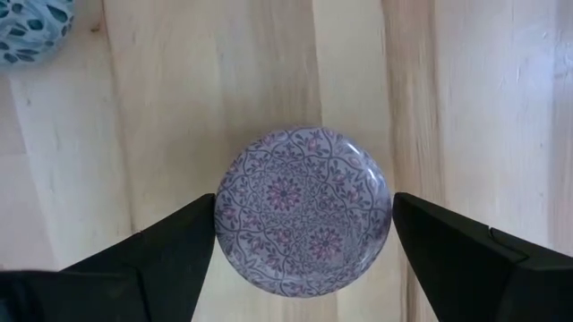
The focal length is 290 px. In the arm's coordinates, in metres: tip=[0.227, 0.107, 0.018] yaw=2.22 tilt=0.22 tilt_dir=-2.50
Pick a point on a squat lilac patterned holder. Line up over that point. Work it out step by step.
Squat lilac patterned holder: pixel (303, 210)
Where the gripper would land: (313, 210)
Offset right in the image ≈ -0.004 m
Offset up in the image ≈ 0.003 m
Image right, in the arm's axes = (cos(yaw), sin(yaw)) = (cos(2.22), sin(2.22)) = (-0.605, 0.797)
Image up, in the arm's axes = (-sin(yaw), cos(yaw)) = (-0.797, -0.605)
Move = offset right * image right + offset up * image up = -0.004 * (-0.605, 0.797) + 0.003 * (-0.797, -0.605) = (0.000, -0.005) m
Goal = tip + move = (0.227, 0.107) + (0.000, -0.005) = (0.227, 0.102) m
Length of the move = sqrt(0.000^2 + (-0.005)^2) = 0.005 m
Lined up already (within 0.02 m)? 0.005 < 0.02, so yes
